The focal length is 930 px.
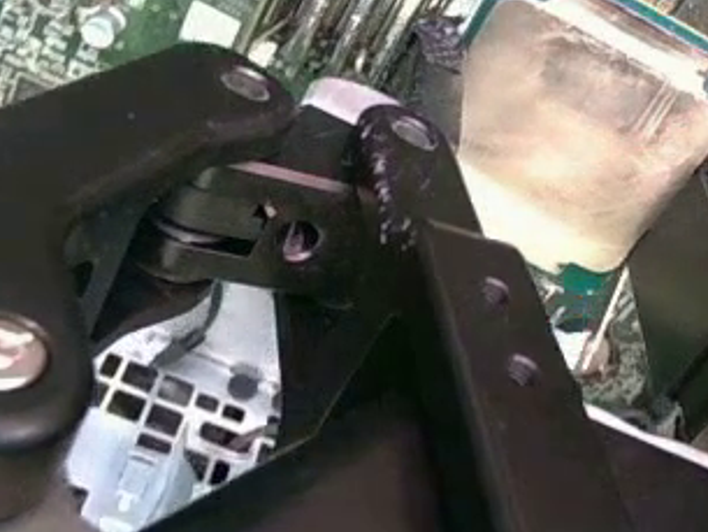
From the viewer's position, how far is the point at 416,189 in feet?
0.336

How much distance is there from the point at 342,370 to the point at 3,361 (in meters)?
0.041

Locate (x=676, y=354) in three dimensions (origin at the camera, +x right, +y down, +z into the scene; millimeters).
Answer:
(47, 13, 129)

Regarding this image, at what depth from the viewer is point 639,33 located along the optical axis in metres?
0.132

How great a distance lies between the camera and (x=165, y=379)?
1.120 ft

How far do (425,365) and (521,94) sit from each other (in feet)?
0.227

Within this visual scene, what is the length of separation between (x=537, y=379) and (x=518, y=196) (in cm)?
7.4

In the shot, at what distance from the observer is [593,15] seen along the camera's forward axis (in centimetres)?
13.1

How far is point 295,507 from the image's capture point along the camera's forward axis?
67 mm

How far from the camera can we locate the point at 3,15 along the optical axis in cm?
25.5

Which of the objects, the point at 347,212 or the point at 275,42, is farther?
the point at 275,42

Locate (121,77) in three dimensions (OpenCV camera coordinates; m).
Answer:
(-0.023, -0.019, 0.098)

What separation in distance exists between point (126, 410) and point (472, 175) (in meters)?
0.212

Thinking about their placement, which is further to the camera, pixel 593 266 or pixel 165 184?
pixel 593 266

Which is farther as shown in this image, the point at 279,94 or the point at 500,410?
the point at 279,94

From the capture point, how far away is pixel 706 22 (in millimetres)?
221

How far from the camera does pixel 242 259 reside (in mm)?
106

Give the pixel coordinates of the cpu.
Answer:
(590, 133)
